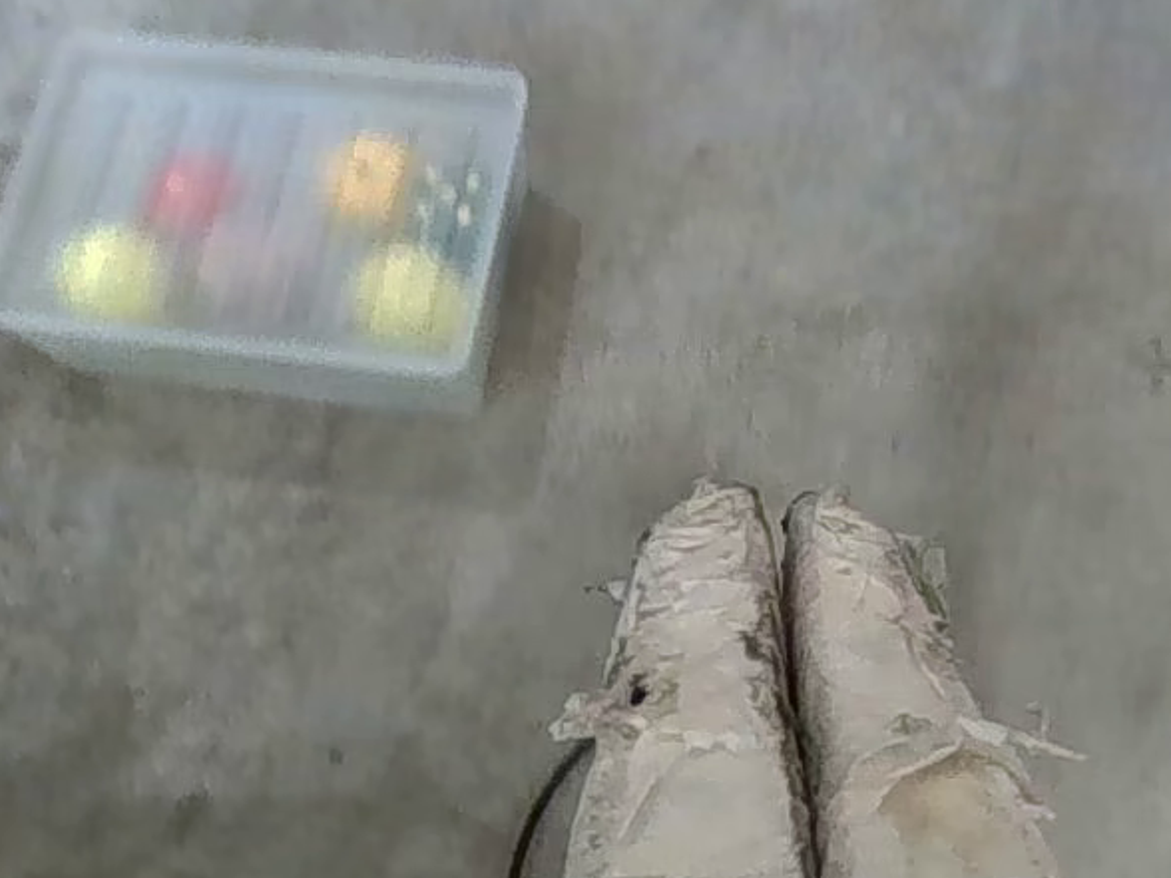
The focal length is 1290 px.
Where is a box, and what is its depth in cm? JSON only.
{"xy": [261, 64], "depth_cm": 69.9}
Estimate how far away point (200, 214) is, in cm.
69.5
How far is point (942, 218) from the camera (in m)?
0.730
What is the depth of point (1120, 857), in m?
0.628
